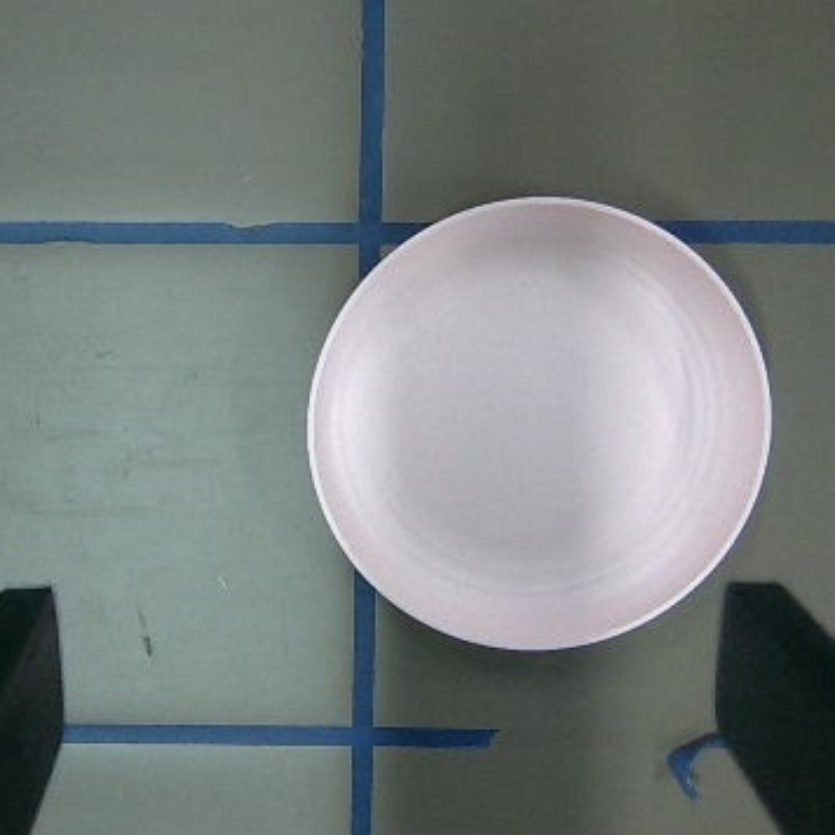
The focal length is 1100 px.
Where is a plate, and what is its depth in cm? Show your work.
Position in the image: (540, 411)
Edge pixels: (375, 586), (702, 260)
Span in pixels = sqrt((702 - 375)^2 + (586 - 260)^2) = 462 px
Actual span: about 19.5 cm
Distance = focal length * actual span / span in pixels = 1100 * 19.5 / 462 = 46.4 cm
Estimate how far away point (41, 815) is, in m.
0.525
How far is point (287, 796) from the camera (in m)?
0.520
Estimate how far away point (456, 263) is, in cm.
46.8
